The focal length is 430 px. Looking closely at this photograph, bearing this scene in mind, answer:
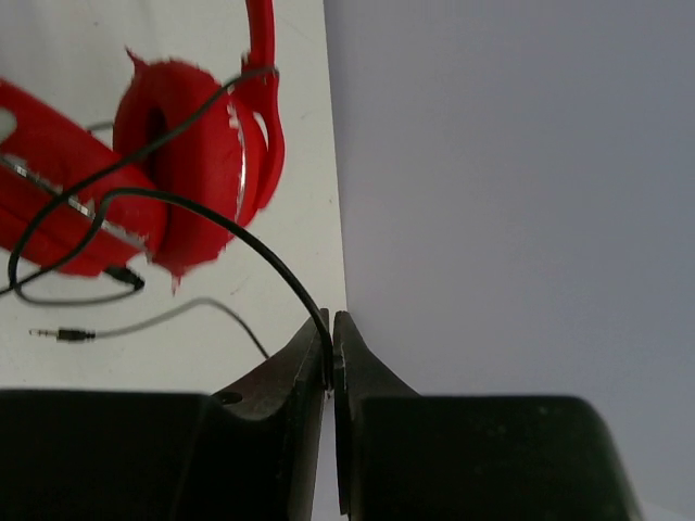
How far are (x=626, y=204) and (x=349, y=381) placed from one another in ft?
1.59

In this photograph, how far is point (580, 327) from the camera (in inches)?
21.21

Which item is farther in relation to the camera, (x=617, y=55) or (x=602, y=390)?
(x=602, y=390)

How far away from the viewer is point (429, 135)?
533 mm

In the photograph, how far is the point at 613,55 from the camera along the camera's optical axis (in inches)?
15.88

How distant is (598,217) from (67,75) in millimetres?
520

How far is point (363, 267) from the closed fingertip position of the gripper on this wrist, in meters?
0.54

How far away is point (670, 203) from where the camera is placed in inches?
16.94

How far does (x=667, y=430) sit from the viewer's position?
0.54 meters

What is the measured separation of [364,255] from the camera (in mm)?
674

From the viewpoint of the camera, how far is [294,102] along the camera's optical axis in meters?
0.52

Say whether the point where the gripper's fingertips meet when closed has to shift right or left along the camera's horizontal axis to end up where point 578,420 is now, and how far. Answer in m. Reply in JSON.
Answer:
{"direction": "right", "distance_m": 0.024}

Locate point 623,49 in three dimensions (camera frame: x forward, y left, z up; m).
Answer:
(0.397, -0.261, 0.206)

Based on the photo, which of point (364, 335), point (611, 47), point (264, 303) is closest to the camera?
point (611, 47)

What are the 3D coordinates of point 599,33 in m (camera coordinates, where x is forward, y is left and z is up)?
(0.401, -0.241, 0.223)

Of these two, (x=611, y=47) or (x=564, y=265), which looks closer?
(x=611, y=47)

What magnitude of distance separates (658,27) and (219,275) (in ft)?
1.60

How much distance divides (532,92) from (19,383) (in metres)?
0.54

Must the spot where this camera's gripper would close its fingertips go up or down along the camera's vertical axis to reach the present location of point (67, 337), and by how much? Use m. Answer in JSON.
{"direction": "down", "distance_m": 0.041}

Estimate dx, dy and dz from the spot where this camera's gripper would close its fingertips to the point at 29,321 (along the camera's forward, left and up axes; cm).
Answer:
(16.8, 23.4, -2.5)

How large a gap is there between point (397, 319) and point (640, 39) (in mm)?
467

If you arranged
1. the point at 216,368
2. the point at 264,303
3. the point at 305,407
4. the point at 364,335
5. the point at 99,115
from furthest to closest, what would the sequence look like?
the point at 364,335 → the point at 264,303 → the point at 216,368 → the point at 99,115 → the point at 305,407

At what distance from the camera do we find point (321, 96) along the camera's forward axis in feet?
1.85

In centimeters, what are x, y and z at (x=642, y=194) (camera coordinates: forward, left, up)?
(44.0, -30.8, 7.6)

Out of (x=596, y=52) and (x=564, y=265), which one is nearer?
(x=596, y=52)

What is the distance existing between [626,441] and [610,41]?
501 mm

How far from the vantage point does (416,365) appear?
72.0 centimetres
